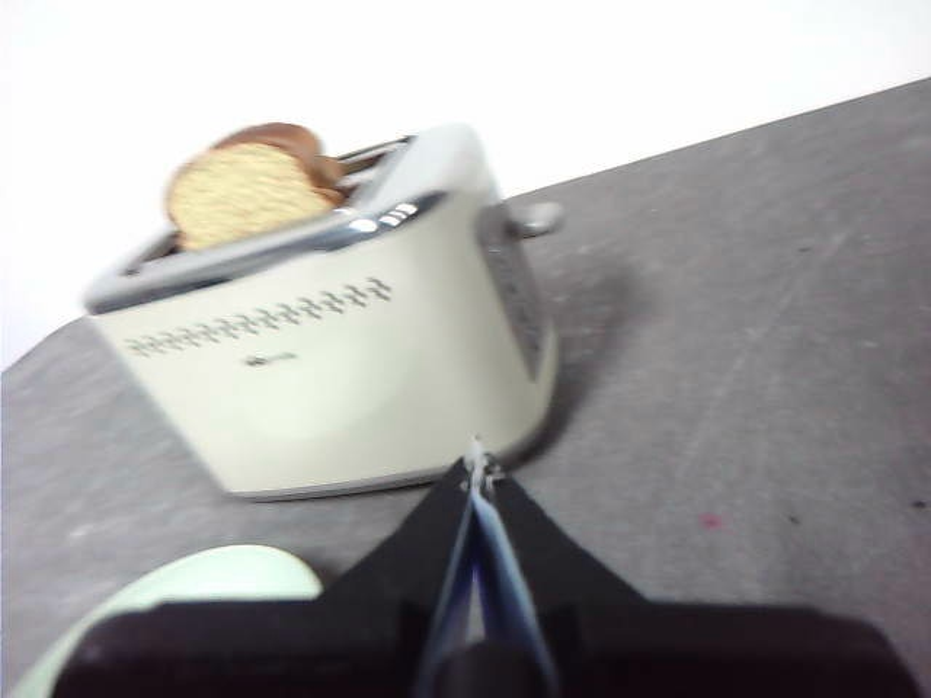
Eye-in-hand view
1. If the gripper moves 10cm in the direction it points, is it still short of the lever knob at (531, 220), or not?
Yes
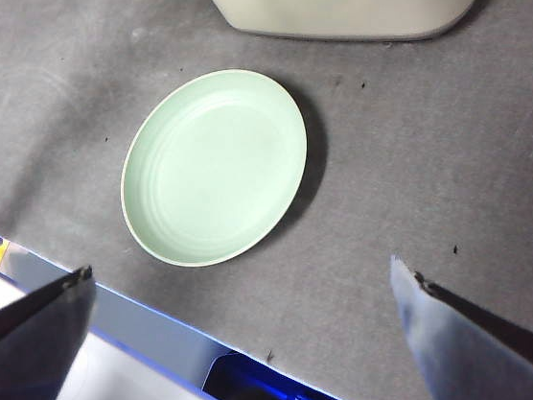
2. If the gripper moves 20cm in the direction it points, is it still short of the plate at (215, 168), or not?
Yes
